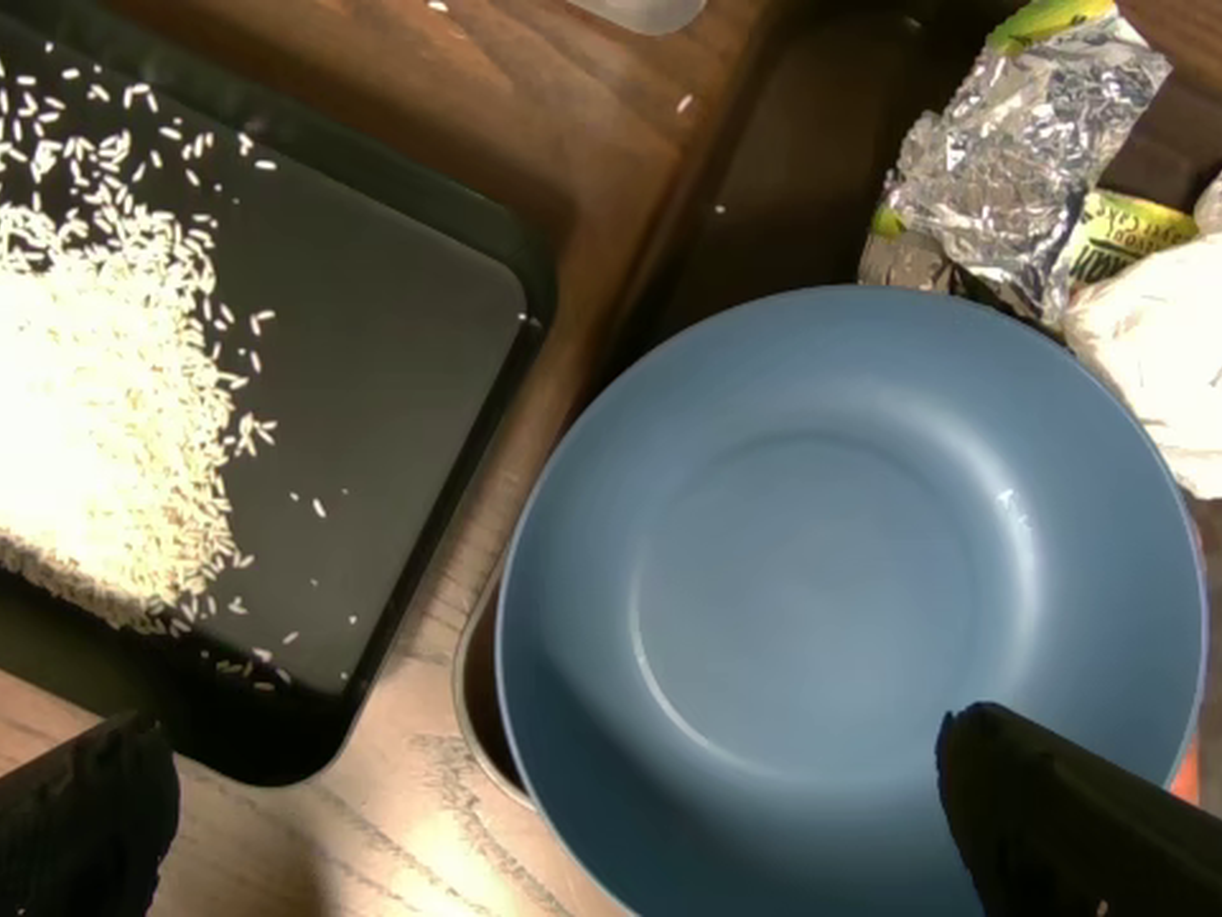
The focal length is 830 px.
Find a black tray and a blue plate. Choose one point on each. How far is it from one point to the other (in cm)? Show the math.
Black tray: at (395, 266), depth ≈ 27.3 cm
Blue plate: at (854, 536), depth ≈ 27.7 cm
Offset in the image plane ≈ 17.7 cm
Depth offset = 27.7 - 27.3 = 0.4 cm
Straight-line distance = sqrt(offset in the image plane^2 + depth offset^2) = sqrt(17.7^2 + 0.4^2) = 17.7 cm
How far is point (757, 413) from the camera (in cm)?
26.7
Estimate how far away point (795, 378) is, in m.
0.258
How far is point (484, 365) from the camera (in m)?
0.275
